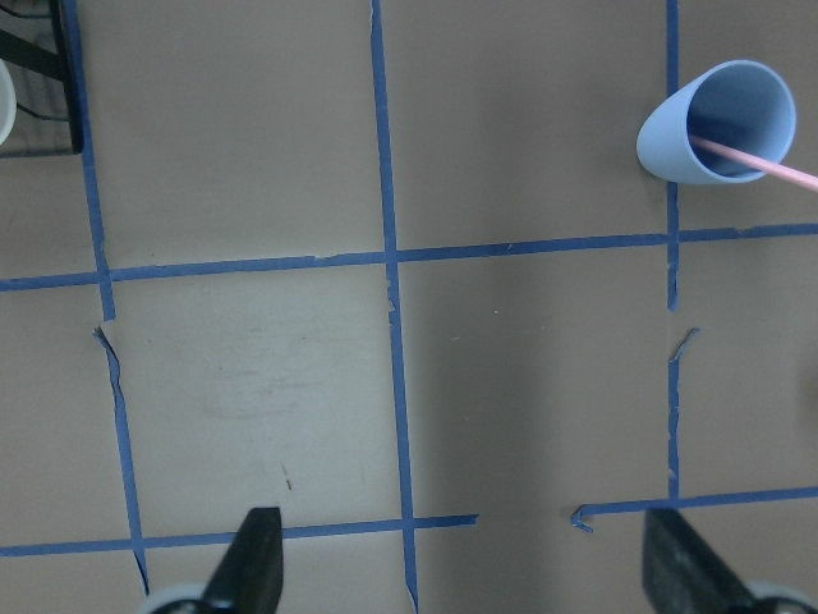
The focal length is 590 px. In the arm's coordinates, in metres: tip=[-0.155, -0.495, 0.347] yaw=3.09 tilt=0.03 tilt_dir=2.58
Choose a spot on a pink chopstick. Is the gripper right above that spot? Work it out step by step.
Pink chopstick: at (745, 159)
Going straight down, the gripper lands at: (417, 327)
Error right in the picture ≈ 0.226 m
Error up in the picture ≈ 0.128 m
Picture right, in the arm's axes = (cos(yaw), sin(yaw)) = (cos(3.09), sin(3.09)) = (-0.999, 0.052)
Picture up, in the arm's axes = (-sin(yaw), cos(yaw)) = (-0.052, -0.999)
Move = error right × picture right + error up × picture up = 0.226 × (-0.999, 0.052) + 0.128 × (-0.052, -0.999) = (-0.232, -0.116) m
Goal = tip + move = (-0.155, -0.495) + (-0.232, -0.116) = (-0.387, -0.611) m
Length of the move = √((-0.232)² + (-0.116)²) = 0.259 m
Lined up (within 0.02 m)? 0.259 ≥ 0.02, so no
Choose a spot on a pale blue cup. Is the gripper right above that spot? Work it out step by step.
Pale blue cup: at (739, 105)
Going straight down, the gripper lands at: (417, 327)
Error right in the picture ≈ 0.237 m
Error up in the picture ≈ 0.170 m
Picture right, in the arm's axes = (cos(yaw), sin(yaw)) = (cos(3.09), sin(3.09)) = (-0.999, 0.052)
Picture up, in the arm's axes = (-sin(yaw), cos(yaw)) = (-0.052, -0.999)
Move = error right × picture right + error up × picture up = 0.237 × (-0.999, 0.052) + 0.170 × (-0.052, -0.999) = (-0.246, -0.158) m
Goal = tip + move = (-0.155, -0.495) + (-0.246, -0.158) = (-0.401, -0.653) m
Length of the move = √((-0.246)² + (-0.158)²) = 0.292 m
Lined up (within 0.02 m)? 0.292 ≥ 0.02, so no
